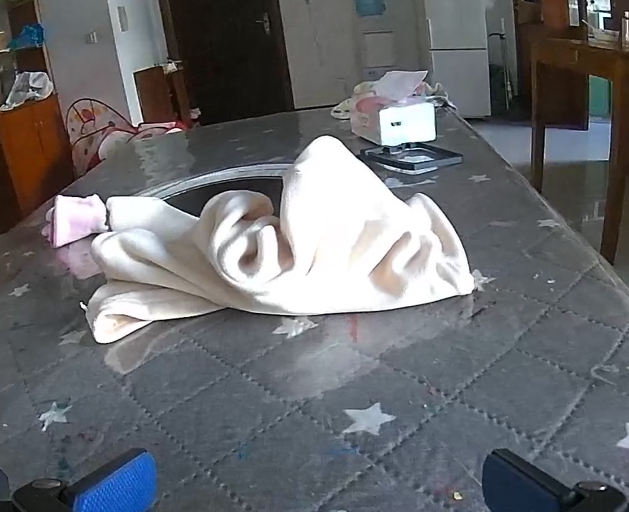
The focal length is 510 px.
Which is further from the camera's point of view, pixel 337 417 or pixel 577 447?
pixel 337 417

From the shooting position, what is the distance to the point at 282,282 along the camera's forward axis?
279mm

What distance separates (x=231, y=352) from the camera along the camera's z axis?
29.4cm

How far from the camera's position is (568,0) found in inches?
129.11

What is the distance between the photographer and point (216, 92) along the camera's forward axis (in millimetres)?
4491

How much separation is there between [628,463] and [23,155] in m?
3.699

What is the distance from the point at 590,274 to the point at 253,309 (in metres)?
0.235

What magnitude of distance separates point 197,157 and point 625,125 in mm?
1395

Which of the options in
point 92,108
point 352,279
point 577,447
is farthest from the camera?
point 92,108

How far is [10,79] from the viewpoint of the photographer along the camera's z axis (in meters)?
3.116

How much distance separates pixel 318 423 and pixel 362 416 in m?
0.021

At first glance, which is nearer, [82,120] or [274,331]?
[274,331]

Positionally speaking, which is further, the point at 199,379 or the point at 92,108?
the point at 92,108

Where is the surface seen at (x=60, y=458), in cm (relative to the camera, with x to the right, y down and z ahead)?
(-13.4, 10.1, 22.4)

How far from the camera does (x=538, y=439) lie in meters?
0.200

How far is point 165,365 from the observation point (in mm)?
289

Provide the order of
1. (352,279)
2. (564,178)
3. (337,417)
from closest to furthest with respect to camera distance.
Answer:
(337,417), (352,279), (564,178)

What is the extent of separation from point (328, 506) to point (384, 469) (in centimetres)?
3.0

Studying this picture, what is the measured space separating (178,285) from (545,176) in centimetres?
266.1

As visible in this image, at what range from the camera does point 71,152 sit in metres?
3.659

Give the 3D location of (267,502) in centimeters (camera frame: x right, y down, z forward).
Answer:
(-2.0, 10.1, 19.0)

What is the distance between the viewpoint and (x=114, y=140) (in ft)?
10.763

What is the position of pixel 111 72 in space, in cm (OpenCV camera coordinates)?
(-151.4, -142.8, 344.7)
